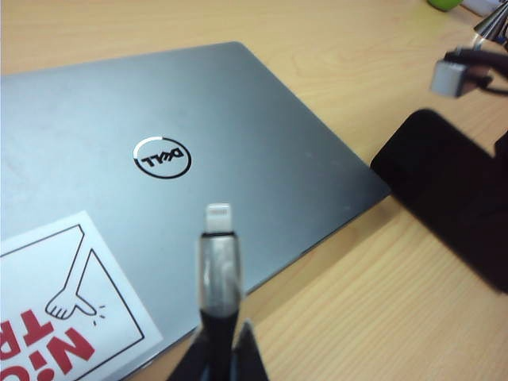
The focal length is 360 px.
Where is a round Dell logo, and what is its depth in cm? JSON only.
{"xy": [163, 158], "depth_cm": 26.0}
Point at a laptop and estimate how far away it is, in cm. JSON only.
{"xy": [121, 147], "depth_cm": 25.4}
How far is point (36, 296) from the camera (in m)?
0.18
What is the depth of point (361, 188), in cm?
30.8
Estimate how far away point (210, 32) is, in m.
0.43
